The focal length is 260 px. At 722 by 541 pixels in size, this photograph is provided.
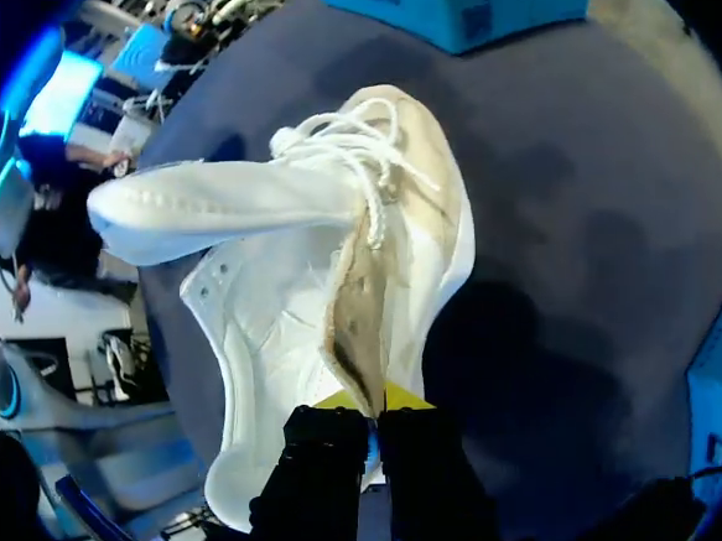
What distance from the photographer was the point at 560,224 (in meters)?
0.155

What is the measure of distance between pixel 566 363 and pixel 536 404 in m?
0.039

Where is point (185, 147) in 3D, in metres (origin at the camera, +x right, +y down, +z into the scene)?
(-0.347, -0.245, 0.386)

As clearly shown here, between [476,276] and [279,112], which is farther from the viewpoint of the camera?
[279,112]

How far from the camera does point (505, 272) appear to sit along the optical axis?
0.557 ft

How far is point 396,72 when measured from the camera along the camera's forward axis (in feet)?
0.735

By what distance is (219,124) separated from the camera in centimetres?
34.1

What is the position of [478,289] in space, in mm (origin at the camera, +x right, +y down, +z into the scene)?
(86, 13, 177)

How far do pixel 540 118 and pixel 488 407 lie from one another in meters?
0.254

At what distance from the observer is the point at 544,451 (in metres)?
0.134

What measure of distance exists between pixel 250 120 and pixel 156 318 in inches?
14.38

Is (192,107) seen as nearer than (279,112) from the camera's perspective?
No

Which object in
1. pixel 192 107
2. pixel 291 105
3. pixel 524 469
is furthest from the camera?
pixel 192 107

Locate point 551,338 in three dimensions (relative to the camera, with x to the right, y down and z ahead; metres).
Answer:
(0.140, 0.048, 0.150)

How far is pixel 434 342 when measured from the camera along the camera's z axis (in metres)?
0.185

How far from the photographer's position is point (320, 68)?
26.9 centimetres

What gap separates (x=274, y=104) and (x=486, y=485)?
19.31 inches

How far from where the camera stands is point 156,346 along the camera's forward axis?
355 mm

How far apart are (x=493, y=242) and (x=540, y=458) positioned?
18.8 centimetres

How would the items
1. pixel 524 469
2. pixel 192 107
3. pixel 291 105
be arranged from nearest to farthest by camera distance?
1. pixel 524 469
2. pixel 291 105
3. pixel 192 107

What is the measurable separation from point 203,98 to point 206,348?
51.6cm

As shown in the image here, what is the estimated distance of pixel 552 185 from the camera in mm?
159
